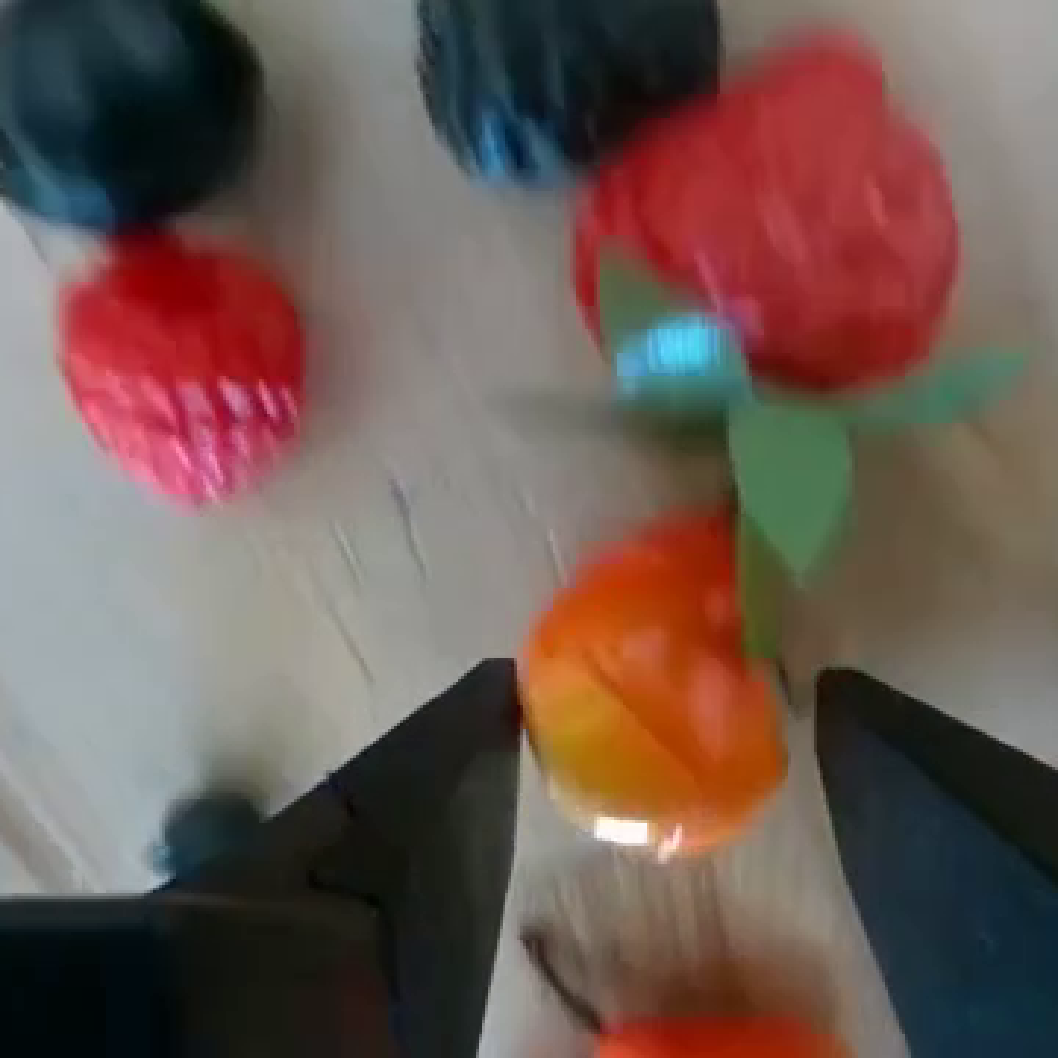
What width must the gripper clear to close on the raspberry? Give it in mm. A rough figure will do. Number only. 22
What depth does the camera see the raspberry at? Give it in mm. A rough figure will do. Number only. 87
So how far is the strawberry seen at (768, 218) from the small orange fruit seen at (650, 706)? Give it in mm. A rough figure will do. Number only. 45
